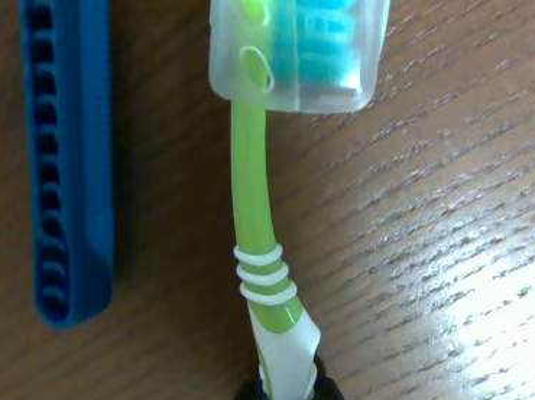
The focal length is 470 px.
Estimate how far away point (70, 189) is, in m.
0.074
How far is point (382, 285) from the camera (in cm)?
8.9
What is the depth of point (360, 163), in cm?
8.2
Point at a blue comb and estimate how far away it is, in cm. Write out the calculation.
Location: (64, 0)
Edges: (29, 153), (110, 151)
Size in the image = √((110 − 29)² + (153 − 151)²) = 81 px
True size ≈ 1.2 cm
Depth = focal length × true size ÷ size in the image = 470 × 1.2 ÷ 81 = 7.0 cm
